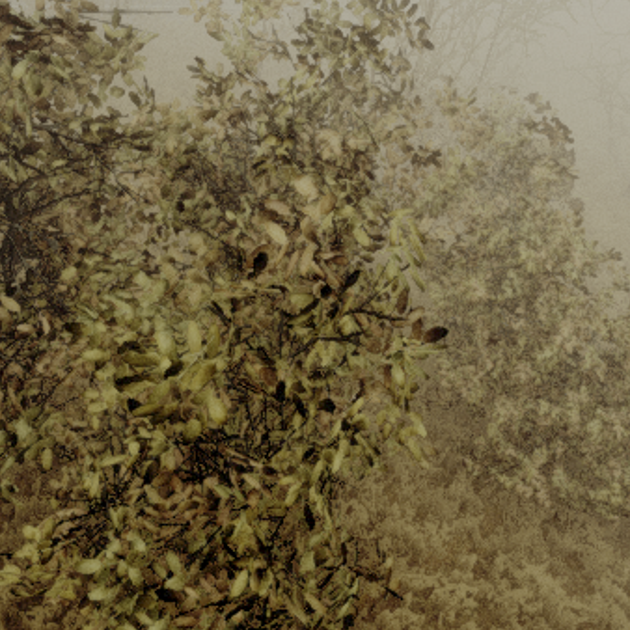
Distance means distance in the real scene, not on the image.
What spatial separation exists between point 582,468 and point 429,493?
235cm

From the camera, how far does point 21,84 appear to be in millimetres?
4437

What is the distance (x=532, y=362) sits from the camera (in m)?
7.46

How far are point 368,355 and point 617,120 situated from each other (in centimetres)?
2041

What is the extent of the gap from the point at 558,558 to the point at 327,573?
622cm

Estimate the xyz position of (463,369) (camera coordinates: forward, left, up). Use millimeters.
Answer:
(8310, -2050, -724)

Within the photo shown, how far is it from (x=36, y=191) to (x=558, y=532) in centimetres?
824

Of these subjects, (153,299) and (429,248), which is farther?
(429,248)

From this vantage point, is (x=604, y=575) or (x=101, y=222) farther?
(x=604, y=575)

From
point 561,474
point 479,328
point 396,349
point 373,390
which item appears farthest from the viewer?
point 561,474

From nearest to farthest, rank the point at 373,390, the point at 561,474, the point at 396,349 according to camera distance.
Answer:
the point at 396,349
the point at 373,390
the point at 561,474

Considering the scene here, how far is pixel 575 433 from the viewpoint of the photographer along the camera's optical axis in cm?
750

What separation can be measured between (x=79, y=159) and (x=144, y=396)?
2.41m

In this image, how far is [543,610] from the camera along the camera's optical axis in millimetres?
7848

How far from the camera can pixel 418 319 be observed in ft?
9.68

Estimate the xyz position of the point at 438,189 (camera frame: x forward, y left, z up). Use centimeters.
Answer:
(665, -141, 145)

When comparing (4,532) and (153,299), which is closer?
(153,299)

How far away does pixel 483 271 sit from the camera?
7567 mm

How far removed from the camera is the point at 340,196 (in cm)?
482

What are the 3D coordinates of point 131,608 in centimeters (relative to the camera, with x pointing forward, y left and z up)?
(332, 98, -155)

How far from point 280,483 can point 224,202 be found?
139 inches

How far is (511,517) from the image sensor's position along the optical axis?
8.85 meters

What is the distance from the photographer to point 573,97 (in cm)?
2175
